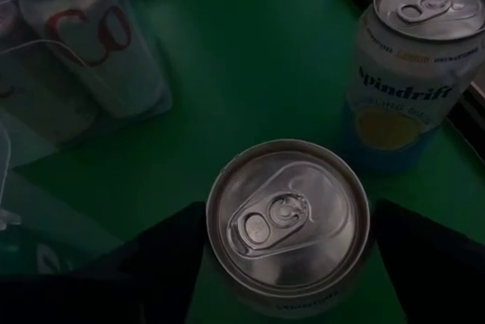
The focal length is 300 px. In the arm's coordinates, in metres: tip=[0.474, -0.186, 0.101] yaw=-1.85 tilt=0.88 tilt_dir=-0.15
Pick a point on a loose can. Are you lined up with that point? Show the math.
Loose can: at (286, 220)
Spot straight below the gripper: (283, 213)
Offset right in the image ≈ 0.001 m
Offset up in the image ≈ -0.003 m
Image right, in the arm's axes = (cos(yaw), sin(yaw)) = (cos(-1.85), sin(-1.85)) = (-0.276, -0.961)
Image up, in the arm's axes = (-sin(yaw), cos(yaw)) = (0.961, -0.276)
Move = offset right × image right + offset up × image up = 0.001 × (-0.276, -0.961) + (-0.003) × (0.961, -0.276) = (-0.003, 0.000) m
New position = tip + move = (0.474, -0.186) + (-0.003, 0.000) = (0.471, -0.186) m
Distance to move = √((-0.003)² + 0.000²) = 0.003 m
Lined up (within 0.02 m)? 0.003 < 0.02, so yes
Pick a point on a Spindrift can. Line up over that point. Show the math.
Spindrift can: at (415, 76)
Spot straight below the gripper: (283, 213)
Offset right in the image ≈ 0.066 m
Offset up in the image ≈ 0.069 m
Image right, in the arm's axes = (cos(yaw), sin(yaw)) = (cos(-1.85), sin(-1.85)) = (-0.276, -0.961)
Image up, in the arm's axes = (-sin(yaw), cos(yaw)) = (0.961, -0.276)
Move = offset right × image right + offset up × image up = 0.066 × (-0.276, -0.961) + 0.069 × (0.961, -0.276) = (0.048, -0.082) m
New position = tip + move = (0.474, -0.186) + (0.048, -0.082) = (0.522, -0.268) m
Distance to move = √(0.048² + (-0.082)²) = 0.095 m
Lined up already (within 0.02 m)? 0.095 ≥ 0.02, so no
